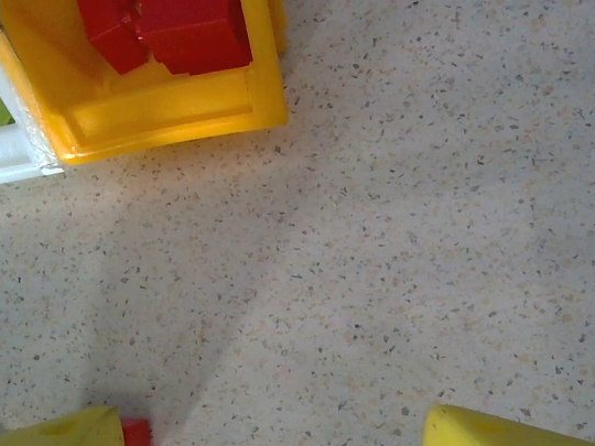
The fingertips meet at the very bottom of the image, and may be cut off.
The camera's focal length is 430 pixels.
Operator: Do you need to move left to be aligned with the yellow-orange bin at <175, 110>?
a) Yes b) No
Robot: a
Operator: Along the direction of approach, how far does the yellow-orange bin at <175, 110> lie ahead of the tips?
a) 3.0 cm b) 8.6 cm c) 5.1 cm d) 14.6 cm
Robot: d
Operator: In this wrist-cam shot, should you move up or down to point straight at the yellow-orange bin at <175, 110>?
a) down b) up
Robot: b
